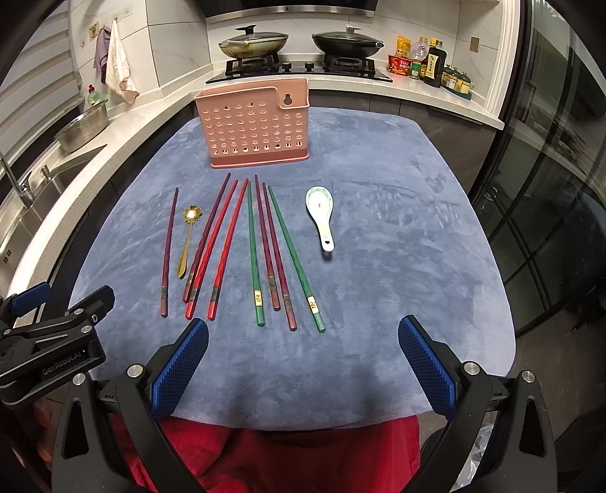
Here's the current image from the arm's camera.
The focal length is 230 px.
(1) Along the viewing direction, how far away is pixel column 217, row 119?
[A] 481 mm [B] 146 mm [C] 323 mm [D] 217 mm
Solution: C
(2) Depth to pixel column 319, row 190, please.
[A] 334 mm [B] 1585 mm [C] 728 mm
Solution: A
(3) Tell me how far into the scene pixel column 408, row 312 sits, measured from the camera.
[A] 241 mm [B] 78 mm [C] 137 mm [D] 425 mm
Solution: A
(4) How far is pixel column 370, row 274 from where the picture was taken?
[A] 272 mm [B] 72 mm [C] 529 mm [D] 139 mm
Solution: A
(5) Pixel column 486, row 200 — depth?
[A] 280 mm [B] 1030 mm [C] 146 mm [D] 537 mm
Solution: B
